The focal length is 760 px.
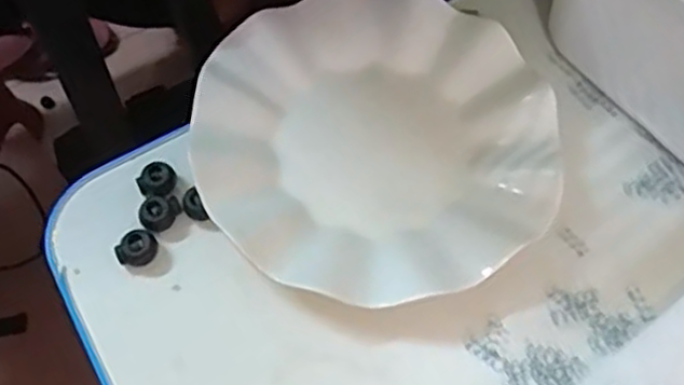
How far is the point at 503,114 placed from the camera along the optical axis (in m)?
0.405

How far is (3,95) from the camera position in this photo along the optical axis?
1.093 metres

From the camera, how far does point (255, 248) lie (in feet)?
1.196

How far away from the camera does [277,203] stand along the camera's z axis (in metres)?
0.383

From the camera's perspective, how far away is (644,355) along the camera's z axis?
35.1cm

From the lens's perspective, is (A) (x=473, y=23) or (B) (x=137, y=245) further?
(A) (x=473, y=23)

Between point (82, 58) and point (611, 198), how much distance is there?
3.381 ft

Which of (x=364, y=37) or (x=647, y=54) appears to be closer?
(x=647, y=54)

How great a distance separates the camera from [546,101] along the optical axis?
1.294 ft

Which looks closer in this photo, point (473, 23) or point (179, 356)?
point (179, 356)

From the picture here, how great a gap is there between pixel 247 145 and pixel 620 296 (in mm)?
200

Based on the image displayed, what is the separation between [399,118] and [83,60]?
0.955m

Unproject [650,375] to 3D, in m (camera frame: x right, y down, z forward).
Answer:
(0.137, 0.081, 0.344)

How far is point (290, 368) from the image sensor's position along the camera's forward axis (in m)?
0.352

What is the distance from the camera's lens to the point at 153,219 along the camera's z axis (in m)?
0.380

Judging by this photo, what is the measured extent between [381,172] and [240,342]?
0.371 feet

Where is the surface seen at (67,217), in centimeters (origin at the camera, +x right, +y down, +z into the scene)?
(-14.0, 1.2, 38.9)

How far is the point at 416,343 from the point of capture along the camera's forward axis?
36.0cm

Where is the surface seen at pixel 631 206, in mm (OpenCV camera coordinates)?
(150, 7, 397)

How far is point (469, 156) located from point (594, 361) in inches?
4.60
